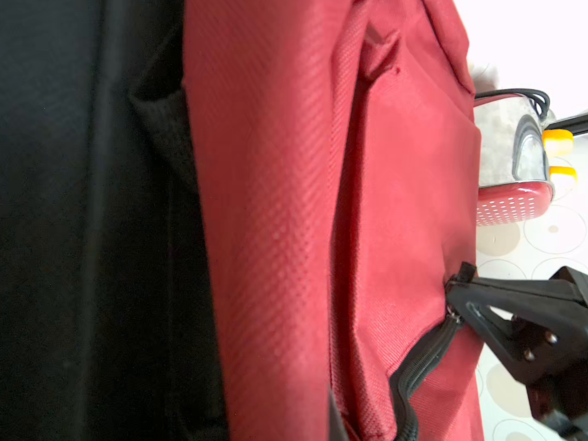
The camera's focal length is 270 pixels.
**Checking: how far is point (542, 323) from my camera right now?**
18 cm

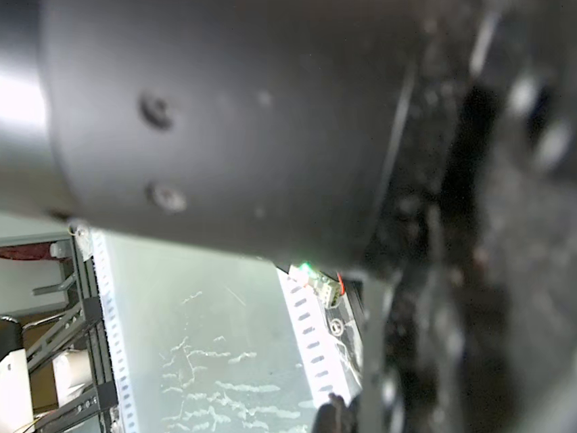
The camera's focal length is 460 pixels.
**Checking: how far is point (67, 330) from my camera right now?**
74 cm

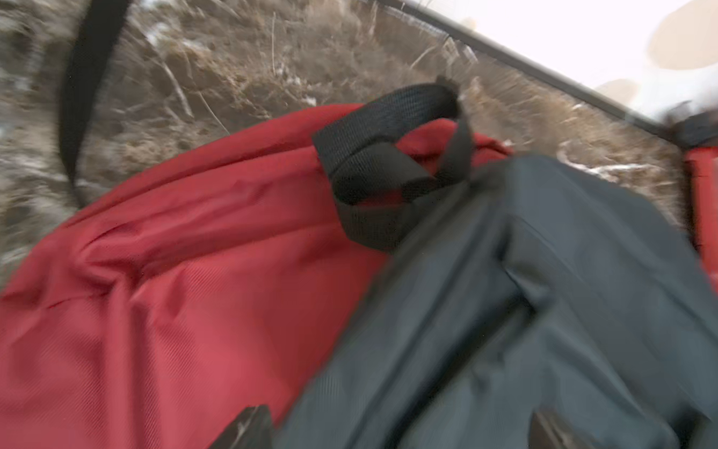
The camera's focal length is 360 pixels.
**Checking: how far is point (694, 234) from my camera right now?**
41 cm

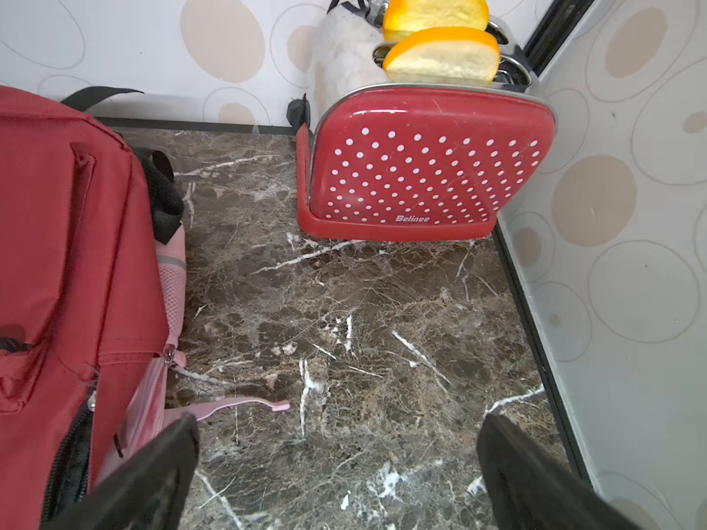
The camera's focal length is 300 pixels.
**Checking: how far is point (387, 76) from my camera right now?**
26 cm

